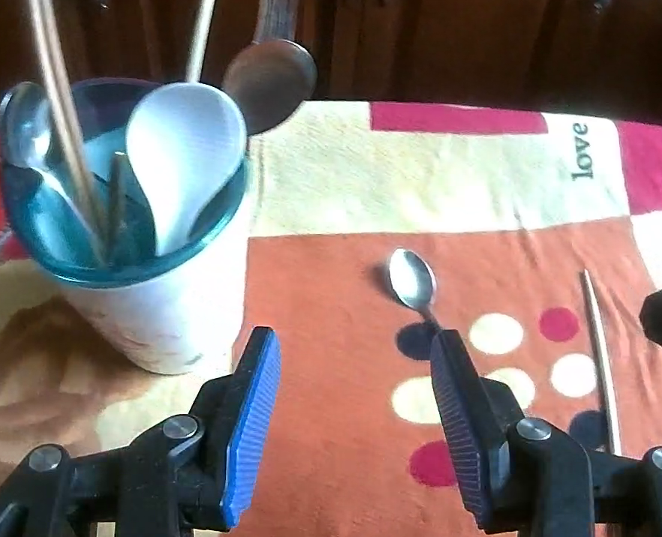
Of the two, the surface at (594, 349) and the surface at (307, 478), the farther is the surface at (594, 349).
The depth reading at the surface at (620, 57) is 0.71 m.
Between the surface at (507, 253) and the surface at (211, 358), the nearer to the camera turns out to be the surface at (211, 358).
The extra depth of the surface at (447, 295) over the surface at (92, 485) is 0.25 m.
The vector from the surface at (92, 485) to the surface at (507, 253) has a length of 0.33 m.
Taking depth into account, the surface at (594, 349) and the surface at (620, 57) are 0.73 m apart.
